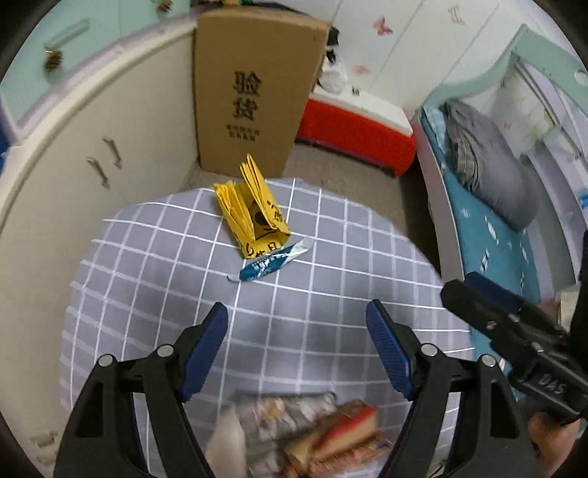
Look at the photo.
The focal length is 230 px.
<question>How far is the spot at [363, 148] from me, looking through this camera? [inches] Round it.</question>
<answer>Approximately 49 in</answer>
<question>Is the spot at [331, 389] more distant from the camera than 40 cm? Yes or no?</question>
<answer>No</answer>
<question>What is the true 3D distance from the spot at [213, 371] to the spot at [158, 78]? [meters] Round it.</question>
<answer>Approximately 0.75 m</answer>
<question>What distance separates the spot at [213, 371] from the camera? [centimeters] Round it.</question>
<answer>Approximately 19 cm</answer>
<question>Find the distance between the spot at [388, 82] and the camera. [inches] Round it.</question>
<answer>Approximately 43 in</answer>
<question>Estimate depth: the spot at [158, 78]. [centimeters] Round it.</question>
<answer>Approximately 44 cm</answer>
